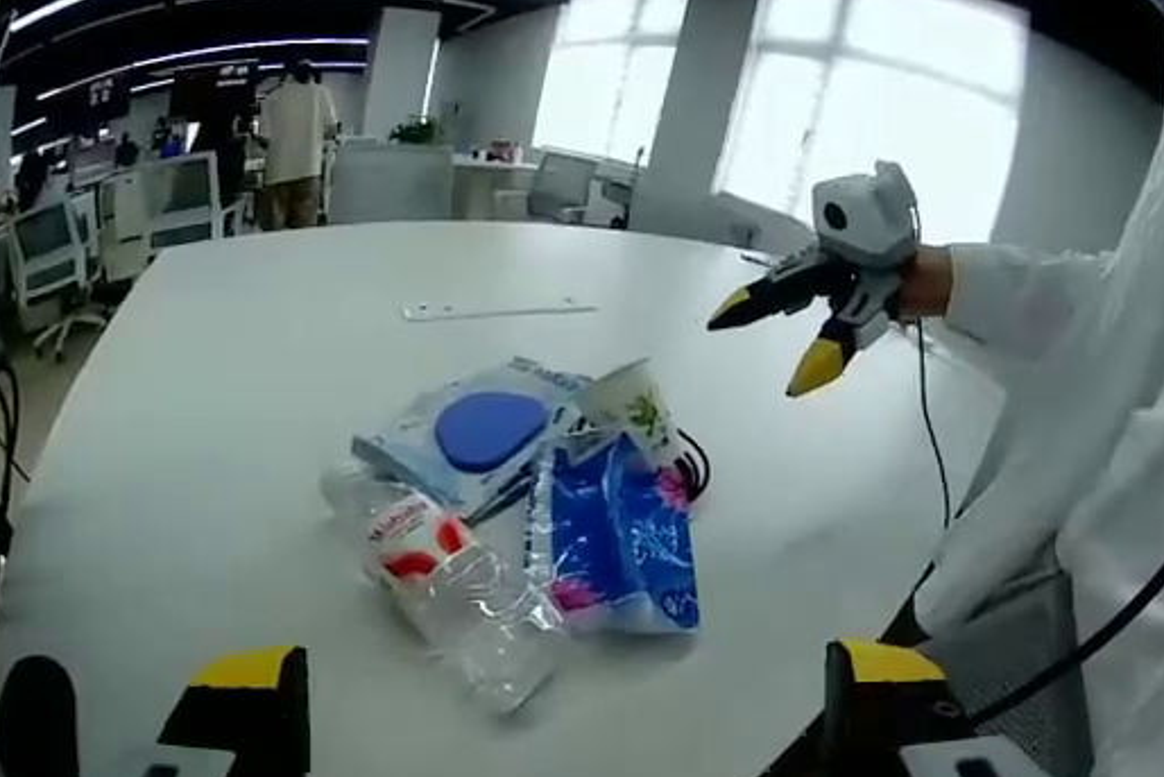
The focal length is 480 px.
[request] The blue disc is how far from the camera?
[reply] about 37.9 centimetres
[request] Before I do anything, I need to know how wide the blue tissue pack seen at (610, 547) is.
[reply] about 10.7 centimetres
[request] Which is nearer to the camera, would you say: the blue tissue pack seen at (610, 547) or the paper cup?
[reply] the blue tissue pack
